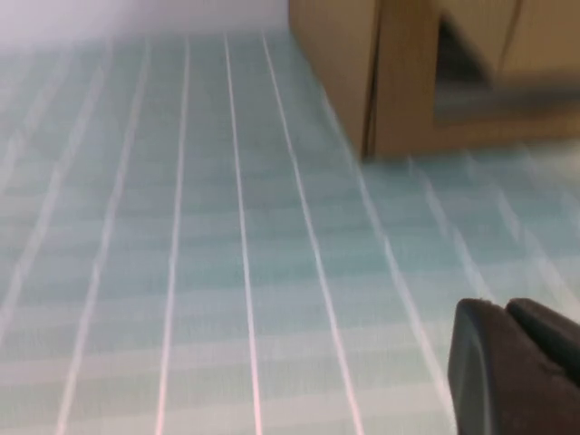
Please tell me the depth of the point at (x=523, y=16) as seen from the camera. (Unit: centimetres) ~28.6 centimetres.
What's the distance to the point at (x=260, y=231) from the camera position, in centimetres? ~39.3 centimetres.
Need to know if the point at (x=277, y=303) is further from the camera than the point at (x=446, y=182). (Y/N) N.
